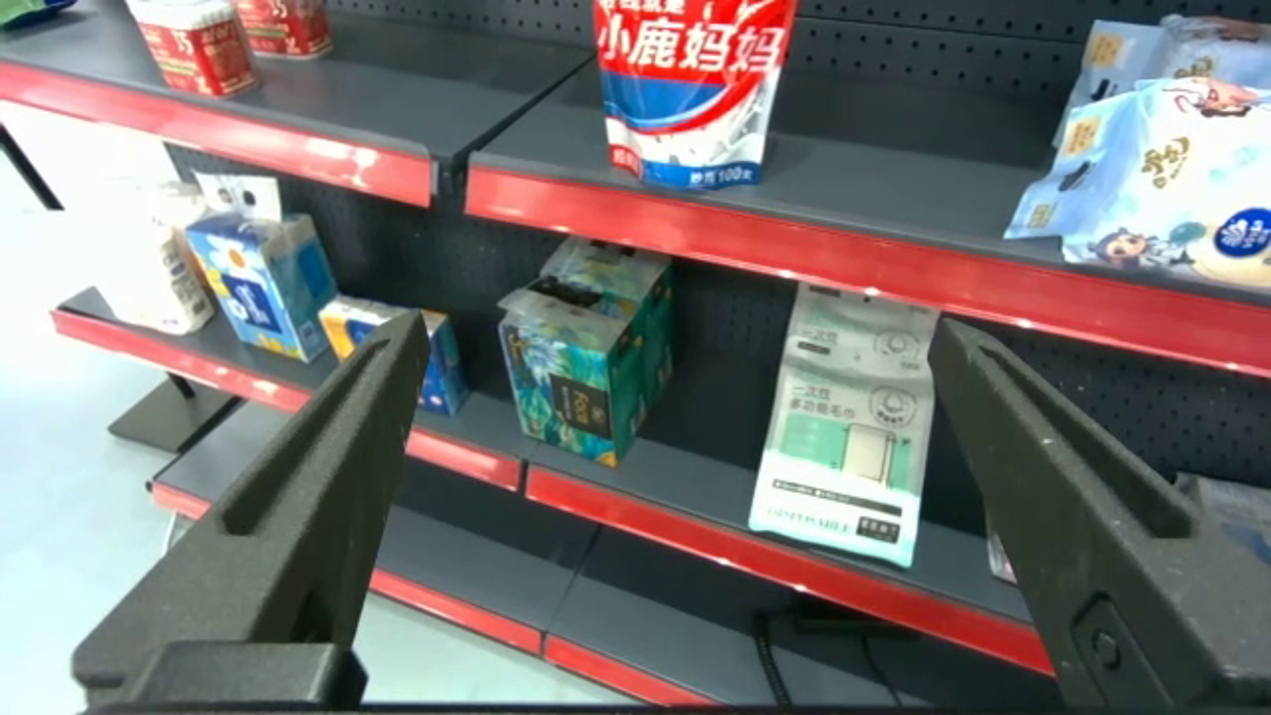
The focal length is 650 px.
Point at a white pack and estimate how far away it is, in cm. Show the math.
Pixel: (845, 429)
Edge pixels: (774, 408), (927, 441)
Apparent span = sqrt((927 - 774)**2 + (441 - 408)**2) = 157 px
Actual span ~ 16.5 cm
Distance from the camera = focal length * actual span / apparent span = 650 * 16.5 / 157 = 68.3 cm
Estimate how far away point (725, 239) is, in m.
0.47
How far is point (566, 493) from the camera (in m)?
0.76
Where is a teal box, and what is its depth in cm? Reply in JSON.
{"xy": [578, 348], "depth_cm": 65.3}
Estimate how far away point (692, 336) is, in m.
0.89
